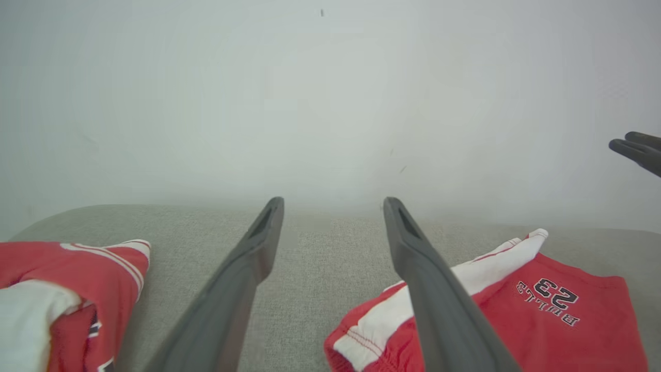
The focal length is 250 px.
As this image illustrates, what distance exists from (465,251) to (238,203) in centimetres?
39.0

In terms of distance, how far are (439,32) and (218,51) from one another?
31.4 centimetres

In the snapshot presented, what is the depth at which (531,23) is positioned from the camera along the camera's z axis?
349 millimetres

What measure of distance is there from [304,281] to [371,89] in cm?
29.5

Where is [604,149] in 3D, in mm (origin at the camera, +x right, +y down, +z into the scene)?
(530, -56, 460)

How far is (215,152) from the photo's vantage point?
0.44 meters

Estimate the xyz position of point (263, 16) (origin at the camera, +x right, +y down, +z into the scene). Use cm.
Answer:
(-8.7, -21.7, 33.6)

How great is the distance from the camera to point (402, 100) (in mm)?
403

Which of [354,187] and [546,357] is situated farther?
[354,187]

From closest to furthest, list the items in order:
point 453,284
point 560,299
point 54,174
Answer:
point 453,284 → point 560,299 → point 54,174

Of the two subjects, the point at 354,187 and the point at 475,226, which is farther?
the point at 354,187

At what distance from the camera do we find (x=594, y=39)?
360 millimetres

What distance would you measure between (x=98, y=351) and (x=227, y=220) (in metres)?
0.18

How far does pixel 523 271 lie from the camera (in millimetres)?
268

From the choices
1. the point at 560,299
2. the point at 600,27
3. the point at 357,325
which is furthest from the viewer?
the point at 600,27

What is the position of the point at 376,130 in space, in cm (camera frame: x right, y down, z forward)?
(8.2, -8.1, 42.8)

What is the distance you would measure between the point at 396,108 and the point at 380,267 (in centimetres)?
25.9

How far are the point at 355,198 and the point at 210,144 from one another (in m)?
0.28

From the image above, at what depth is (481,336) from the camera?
0.05 metres

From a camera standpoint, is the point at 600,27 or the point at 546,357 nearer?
the point at 546,357

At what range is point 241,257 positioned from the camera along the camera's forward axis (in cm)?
7.6

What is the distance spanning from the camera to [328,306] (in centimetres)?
21.6

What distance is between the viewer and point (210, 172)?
45.6cm
